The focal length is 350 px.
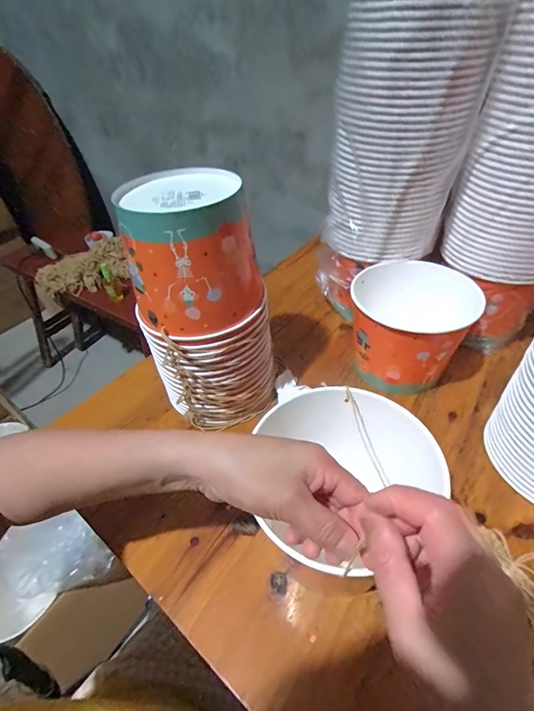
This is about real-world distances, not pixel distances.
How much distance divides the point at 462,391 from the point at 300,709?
414 mm

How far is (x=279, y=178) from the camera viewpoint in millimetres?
1005

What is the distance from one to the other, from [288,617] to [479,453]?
29.2cm

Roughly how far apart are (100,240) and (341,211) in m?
1.057

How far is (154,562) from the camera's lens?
37.0 centimetres

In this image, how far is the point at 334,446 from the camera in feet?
1.153

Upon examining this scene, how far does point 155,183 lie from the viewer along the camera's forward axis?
0.393 metres

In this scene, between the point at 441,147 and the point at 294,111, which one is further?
the point at 294,111

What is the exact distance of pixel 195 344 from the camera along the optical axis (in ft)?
1.306

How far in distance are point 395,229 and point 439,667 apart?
47.5 centimetres

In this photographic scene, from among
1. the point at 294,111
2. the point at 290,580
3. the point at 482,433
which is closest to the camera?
the point at 290,580

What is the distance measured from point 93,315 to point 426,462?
5.402ft

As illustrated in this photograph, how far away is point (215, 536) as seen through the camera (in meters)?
0.386

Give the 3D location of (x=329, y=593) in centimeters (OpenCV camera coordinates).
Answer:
(6.1, 23.2, 34.2)

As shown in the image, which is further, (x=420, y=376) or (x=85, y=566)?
(x=85, y=566)

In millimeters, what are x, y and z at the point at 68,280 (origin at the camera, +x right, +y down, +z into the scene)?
(-651, -247, 1150)

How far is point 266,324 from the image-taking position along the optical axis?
452mm

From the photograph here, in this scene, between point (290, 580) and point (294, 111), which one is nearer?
point (290, 580)

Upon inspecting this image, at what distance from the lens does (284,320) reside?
2.147 feet

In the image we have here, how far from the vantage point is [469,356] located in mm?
549

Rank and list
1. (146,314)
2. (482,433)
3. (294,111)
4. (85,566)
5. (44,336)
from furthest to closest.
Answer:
(44,336) > (294,111) > (85,566) > (482,433) > (146,314)

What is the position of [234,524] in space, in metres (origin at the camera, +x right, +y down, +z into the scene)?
(-0.037, 0.190, 0.394)
